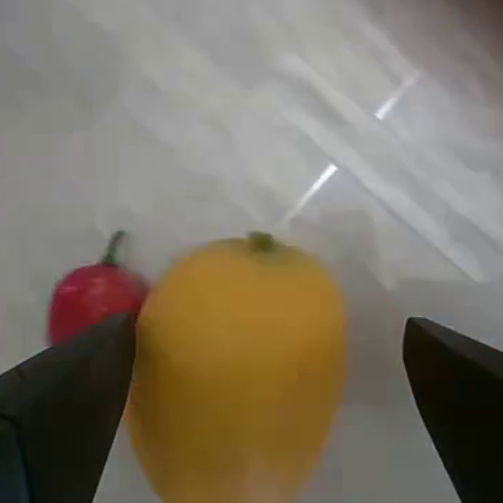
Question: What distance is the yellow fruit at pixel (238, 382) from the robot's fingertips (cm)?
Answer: 1.5 cm

